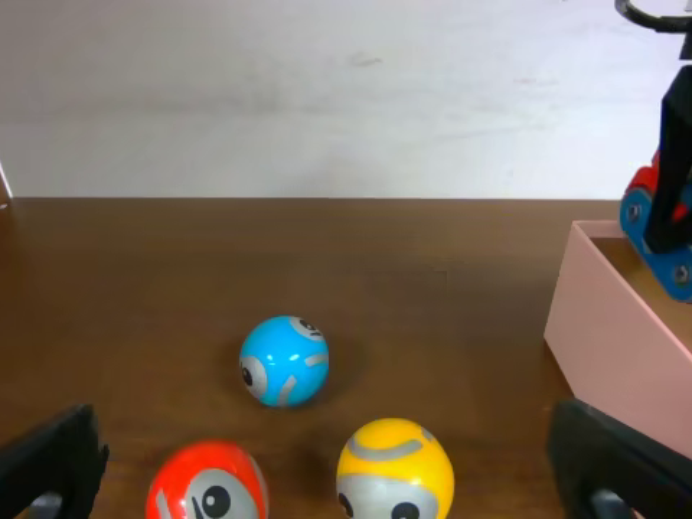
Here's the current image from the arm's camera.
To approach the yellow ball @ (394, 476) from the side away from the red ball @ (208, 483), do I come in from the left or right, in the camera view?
Right.

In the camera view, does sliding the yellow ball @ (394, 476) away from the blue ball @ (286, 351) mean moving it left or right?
Right.

